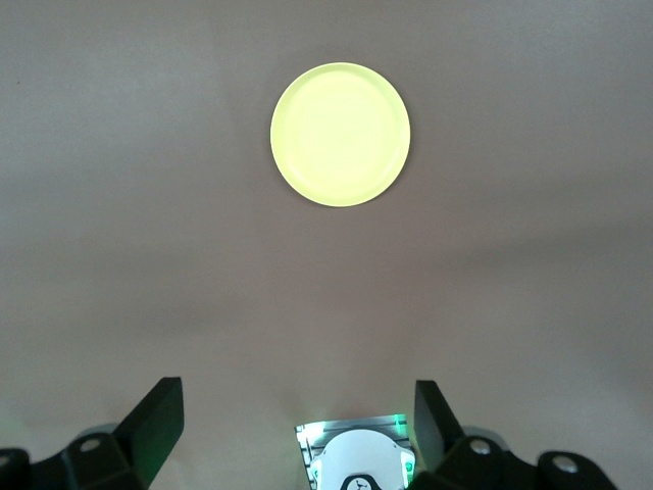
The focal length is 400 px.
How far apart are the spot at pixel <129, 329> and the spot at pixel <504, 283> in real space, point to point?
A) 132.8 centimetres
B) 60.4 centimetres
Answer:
B) 60.4 centimetres
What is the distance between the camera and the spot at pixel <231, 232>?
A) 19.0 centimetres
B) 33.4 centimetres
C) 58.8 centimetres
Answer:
C) 58.8 centimetres
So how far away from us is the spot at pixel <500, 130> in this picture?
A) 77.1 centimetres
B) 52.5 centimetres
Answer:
B) 52.5 centimetres
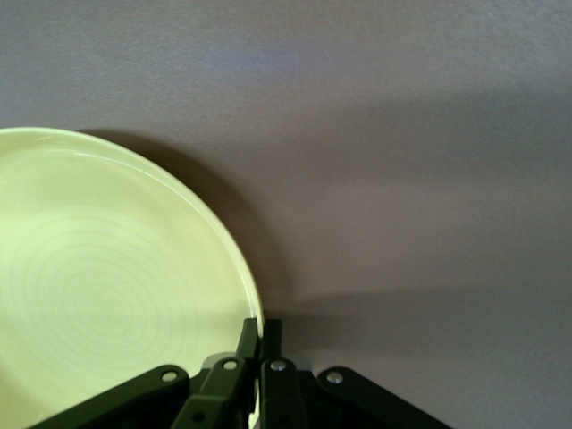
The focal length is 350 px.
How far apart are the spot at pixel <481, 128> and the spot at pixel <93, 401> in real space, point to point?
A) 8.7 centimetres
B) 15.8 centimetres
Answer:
B) 15.8 centimetres
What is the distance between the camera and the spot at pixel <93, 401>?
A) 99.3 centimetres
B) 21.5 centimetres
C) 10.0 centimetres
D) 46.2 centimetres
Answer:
C) 10.0 centimetres
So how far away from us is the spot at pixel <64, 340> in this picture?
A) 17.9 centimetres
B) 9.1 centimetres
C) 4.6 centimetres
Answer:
A) 17.9 centimetres
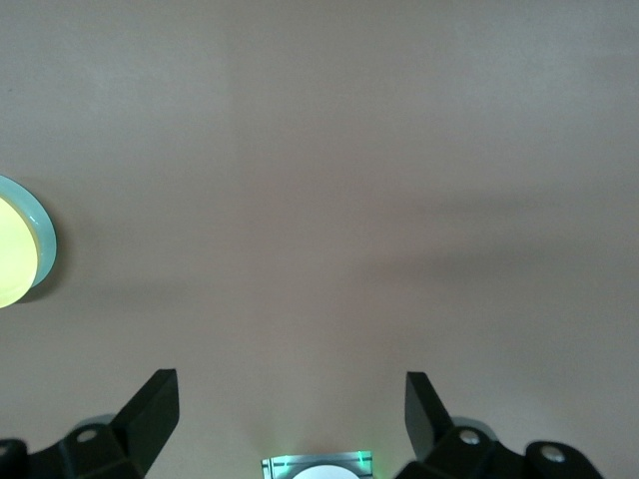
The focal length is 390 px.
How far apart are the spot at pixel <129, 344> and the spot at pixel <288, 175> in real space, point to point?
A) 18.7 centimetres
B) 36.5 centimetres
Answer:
B) 36.5 centimetres
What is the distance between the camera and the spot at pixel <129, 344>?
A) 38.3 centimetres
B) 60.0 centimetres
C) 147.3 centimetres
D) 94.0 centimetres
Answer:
B) 60.0 centimetres
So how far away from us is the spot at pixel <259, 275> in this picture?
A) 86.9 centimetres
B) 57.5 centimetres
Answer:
B) 57.5 centimetres
